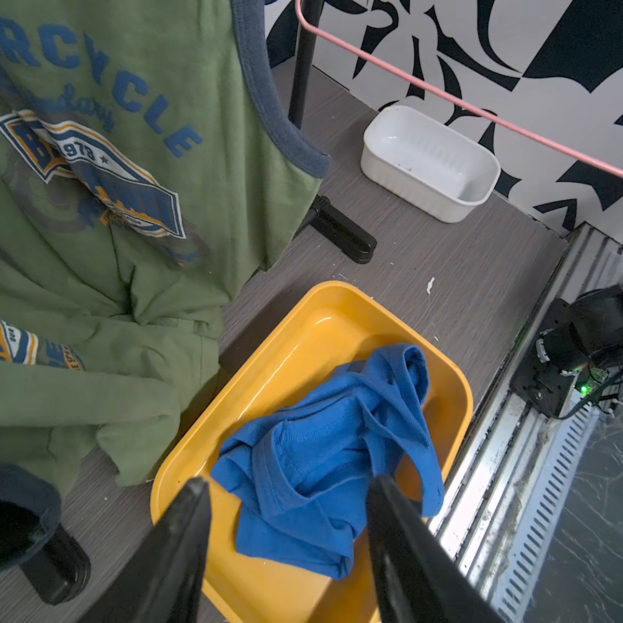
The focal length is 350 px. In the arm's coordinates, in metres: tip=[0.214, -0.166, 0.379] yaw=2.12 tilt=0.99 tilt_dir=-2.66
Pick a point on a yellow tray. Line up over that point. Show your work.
Yellow tray: pixel (337, 325)
Going straight down, the gripper lands at: (255, 509)
Offset right in the image ≈ 0.116 m
Offset up in the image ≈ 0.226 m
Image right, in the arm's axes = (cos(yaw), sin(yaw)) = (cos(2.12), sin(2.12)) = (-0.522, 0.853)
Image up, in the arm's axes = (-sin(yaw), cos(yaw)) = (-0.853, -0.522)
Move = offset right × image right + offset up × image up = 0.116 × (-0.522, 0.853) + 0.226 × (-0.853, -0.522) = (-0.253, -0.019) m
Target = tip + move = (0.214, -0.166) + (-0.253, -0.019) = (-0.039, -0.185) m
Length of the move = √((-0.253)² + (-0.019)²) = 0.254 m
Lined up before the move (within 0.02 m)? 0.254 ≥ 0.02, so no
